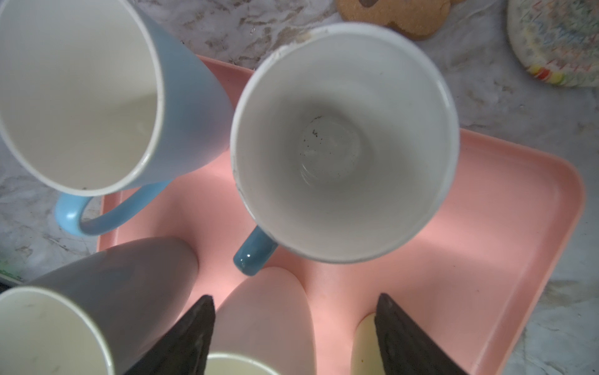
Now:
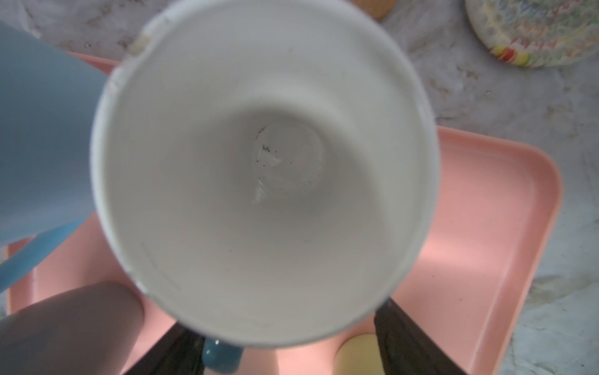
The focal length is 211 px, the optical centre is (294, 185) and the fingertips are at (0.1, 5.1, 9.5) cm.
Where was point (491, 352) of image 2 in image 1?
[502, 344]
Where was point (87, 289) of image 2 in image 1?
[156, 239]
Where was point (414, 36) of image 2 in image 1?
[456, 52]
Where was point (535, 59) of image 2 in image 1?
[569, 80]
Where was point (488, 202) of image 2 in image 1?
[512, 205]
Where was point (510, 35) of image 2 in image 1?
[546, 57]
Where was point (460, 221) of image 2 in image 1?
[484, 219]
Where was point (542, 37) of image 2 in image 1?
[577, 60]
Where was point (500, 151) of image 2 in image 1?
[528, 159]
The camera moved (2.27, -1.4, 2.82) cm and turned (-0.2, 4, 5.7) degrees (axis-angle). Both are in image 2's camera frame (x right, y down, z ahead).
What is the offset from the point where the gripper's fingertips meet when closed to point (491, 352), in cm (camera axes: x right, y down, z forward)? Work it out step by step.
Match in image 1: (502, 344)
Lens distortion: small
With the camera's turn undone = (502, 344) rotated by (0.2, -4, -5.7) degrees = (488, 313)
Shift in y = 313 - 352 = -39 px
Pixels from centre = 313 - 185 = 128 px
Depth = (focal length * move down - pixels from centre * move ahead) / shift = (211 * (-1.4) - 128 * 2.82) / (-39) = (-295.4 - 360.96) / (-39) = -656.36 / (-39) = 16.8 cm
Right of the camera: about 15.7 cm
Down from the camera: about 12.4 cm
Offset = (right, down, depth) - fingertips = (15.7, 12.4, 16.8) - (0.1, 5.1, 9.5) = (15.6, 7.3, 7.3) cm
Between the fingers? no
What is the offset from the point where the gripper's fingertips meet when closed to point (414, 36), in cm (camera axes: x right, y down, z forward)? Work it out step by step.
Match in image 1: (456, 52)
Lens distortion: small
With the camera's turn undone = (456, 52) rotated by (0.2, -4, -5.7) degrees = (421, 43)
Shift in x = 421 - 414 = 7 px, too small to triangulate
Estimated depth: about 13.9 cm
Right of the camera: about 7.9 cm
Down from the camera: about -9.2 cm
Offset = (right, down, depth) - fingertips = (7.9, -9.2, 13.9) - (0.1, 5.1, 9.5) = (7.8, -14.3, 4.4) cm
Between the fingers? no
